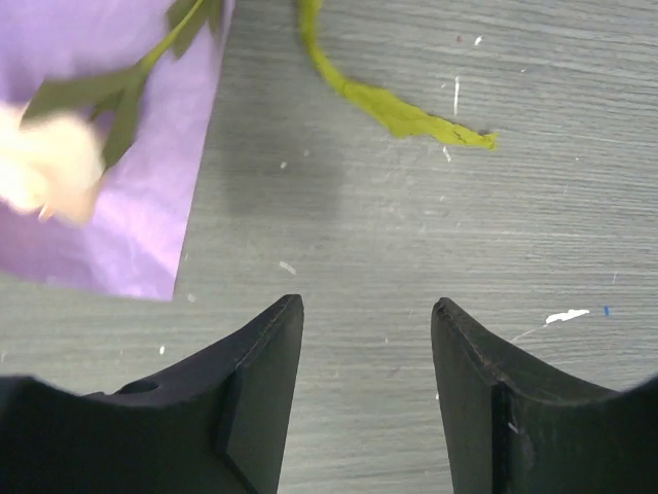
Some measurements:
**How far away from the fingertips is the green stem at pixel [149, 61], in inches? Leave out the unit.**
5.0

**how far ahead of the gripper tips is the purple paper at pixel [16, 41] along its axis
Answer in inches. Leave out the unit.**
3.2

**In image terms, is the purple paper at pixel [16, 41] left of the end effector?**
Yes.

